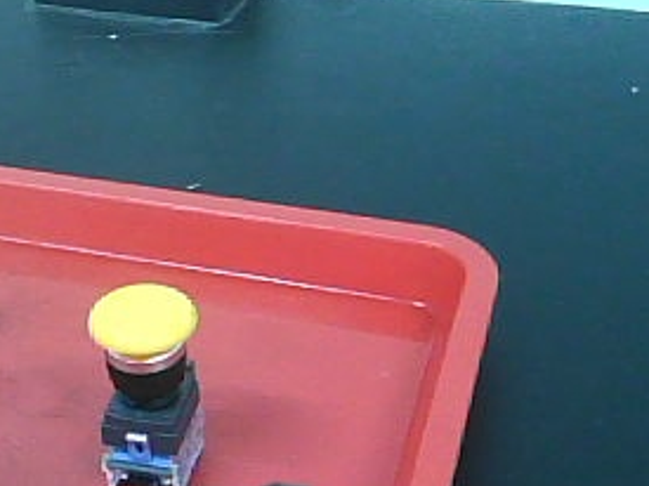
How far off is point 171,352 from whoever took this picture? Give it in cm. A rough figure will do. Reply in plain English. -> I'd estimate 41 centimeters.
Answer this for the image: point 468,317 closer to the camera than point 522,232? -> yes
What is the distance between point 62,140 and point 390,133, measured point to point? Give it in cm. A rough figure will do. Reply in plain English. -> Approximately 19 centimeters.
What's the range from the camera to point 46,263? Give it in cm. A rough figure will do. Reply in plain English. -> Estimated at 57 centimeters.
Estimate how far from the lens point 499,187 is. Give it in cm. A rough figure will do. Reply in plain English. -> 64 centimeters.
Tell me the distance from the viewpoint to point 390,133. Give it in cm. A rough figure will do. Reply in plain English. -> Maybe 69 centimeters.
